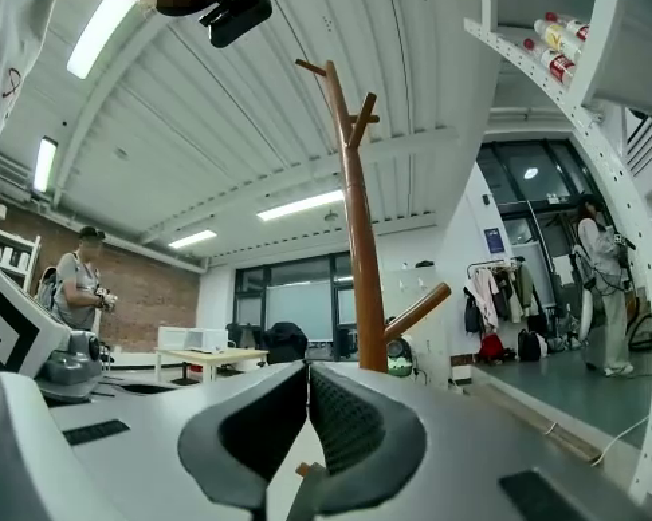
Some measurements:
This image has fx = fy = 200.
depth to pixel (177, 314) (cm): 408
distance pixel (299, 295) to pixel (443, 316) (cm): 274
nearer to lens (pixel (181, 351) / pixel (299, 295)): pixel (181, 351)
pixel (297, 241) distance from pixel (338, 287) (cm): 128
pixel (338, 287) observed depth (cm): 407
